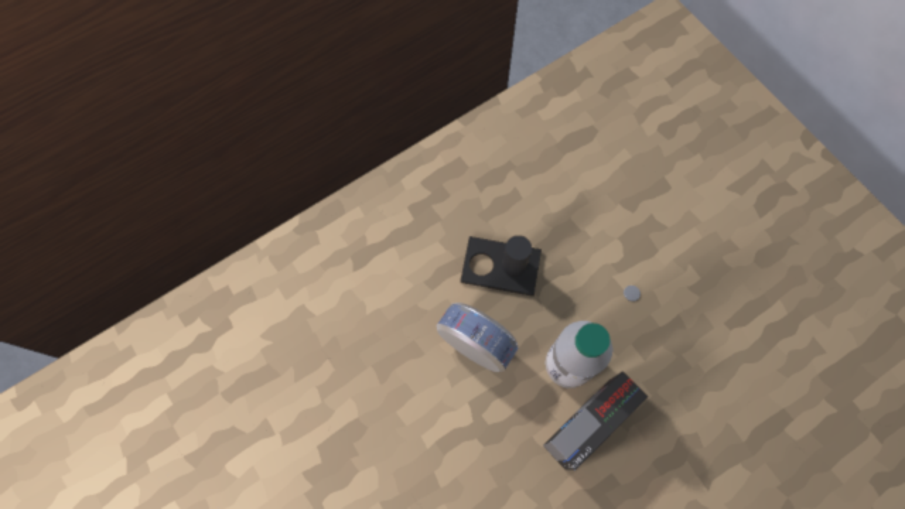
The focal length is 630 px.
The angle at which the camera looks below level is 71°.
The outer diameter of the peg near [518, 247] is 1.1 inches.
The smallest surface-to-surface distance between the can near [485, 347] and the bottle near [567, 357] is 1.3 inches.
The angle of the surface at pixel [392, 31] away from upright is 0°.
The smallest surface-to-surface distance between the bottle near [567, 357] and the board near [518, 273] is 2.3 inches.
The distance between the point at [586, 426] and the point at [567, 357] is 2.9 inches.
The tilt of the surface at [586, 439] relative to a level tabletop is 0°.
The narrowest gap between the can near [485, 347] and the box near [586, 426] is 3.2 inches.
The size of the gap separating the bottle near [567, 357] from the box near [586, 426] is 0.6 inches.
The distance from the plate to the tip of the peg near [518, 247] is 2.4 inches.
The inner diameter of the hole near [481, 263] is 1.1 inches.
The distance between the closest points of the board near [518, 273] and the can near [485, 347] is 1.7 inches.
